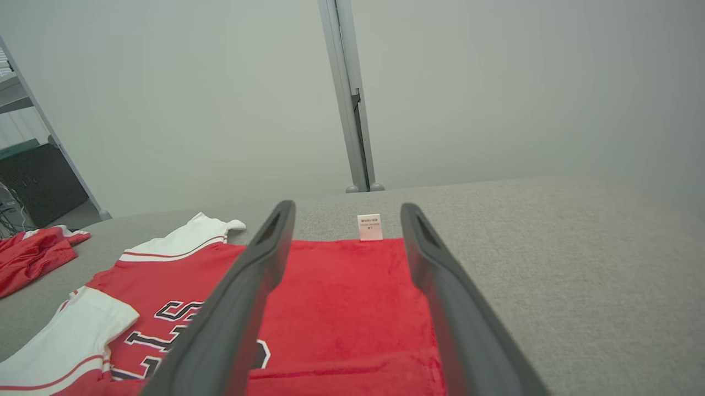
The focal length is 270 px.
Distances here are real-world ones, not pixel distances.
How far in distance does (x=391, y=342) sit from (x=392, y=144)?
56.1 centimetres

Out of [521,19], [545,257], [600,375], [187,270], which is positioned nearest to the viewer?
[600,375]

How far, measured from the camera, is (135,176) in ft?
2.924

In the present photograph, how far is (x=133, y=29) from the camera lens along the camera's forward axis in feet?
2.169

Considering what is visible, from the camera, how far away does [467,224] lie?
32.3 centimetres

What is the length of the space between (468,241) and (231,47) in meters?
0.684

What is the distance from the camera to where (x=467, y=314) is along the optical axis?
0.064 meters

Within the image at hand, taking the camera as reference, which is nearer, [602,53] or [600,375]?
[600,375]

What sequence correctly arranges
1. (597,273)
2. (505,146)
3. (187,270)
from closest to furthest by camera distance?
(597,273)
(187,270)
(505,146)

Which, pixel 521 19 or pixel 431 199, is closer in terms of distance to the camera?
pixel 431 199

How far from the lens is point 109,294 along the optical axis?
1.010 ft

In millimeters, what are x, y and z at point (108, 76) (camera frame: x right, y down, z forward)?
(-684, -339, 733)

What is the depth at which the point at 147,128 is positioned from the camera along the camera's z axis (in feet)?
2.604

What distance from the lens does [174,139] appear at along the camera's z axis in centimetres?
79.6

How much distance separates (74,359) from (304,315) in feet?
0.688

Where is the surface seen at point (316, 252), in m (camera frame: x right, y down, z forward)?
(-0.039, 0.065, 0.310)

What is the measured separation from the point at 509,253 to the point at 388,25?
1.738ft

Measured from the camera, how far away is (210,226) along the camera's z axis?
417 millimetres

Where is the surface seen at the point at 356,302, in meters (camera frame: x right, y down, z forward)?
(0.005, 0.095, 0.238)

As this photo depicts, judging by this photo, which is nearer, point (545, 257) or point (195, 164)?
point (545, 257)

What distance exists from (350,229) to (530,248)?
0.662 feet

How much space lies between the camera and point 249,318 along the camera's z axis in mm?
66

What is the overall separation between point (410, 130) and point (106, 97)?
0.884 m
